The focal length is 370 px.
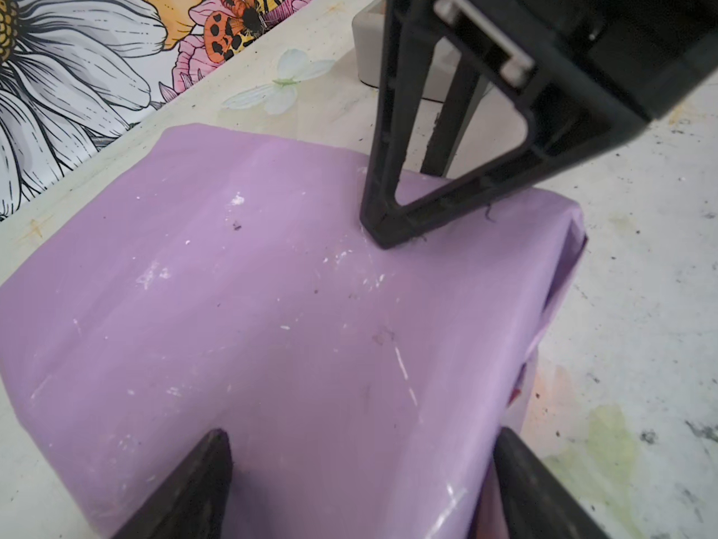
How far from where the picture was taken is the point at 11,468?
0.207 meters

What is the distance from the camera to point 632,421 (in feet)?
0.489

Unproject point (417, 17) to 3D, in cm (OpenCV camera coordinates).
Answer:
(1.4, -5.7, 8.7)

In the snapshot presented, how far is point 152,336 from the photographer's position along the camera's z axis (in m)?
0.130

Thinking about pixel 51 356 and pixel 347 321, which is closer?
pixel 347 321

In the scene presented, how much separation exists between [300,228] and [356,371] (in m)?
0.061

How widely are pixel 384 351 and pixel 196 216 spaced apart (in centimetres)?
10.5

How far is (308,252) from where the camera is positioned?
0.444 feet

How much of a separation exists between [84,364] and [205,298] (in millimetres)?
45

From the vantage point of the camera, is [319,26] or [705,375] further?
[319,26]

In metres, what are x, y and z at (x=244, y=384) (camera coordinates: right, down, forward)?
(-0.033, 0.030, 0.110)

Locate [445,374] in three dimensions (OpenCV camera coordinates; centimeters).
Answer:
(2.1, 2.4, 9.4)

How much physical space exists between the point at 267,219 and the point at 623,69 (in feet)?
0.398

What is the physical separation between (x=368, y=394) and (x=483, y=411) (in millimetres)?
28

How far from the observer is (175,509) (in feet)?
0.238

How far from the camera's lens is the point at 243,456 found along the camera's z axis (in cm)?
9.8

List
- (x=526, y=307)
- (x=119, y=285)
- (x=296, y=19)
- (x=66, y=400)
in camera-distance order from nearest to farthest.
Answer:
(x=526, y=307) → (x=66, y=400) → (x=119, y=285) → (x=296, y=19)

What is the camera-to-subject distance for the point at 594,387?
0.518 feet

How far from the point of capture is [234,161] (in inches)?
6.92

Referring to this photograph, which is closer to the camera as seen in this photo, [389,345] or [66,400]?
[389,345]

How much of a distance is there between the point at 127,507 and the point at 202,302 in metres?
0.056

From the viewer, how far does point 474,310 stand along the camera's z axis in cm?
10.2

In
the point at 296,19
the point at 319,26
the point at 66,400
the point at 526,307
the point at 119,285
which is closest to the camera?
the point at 526,307
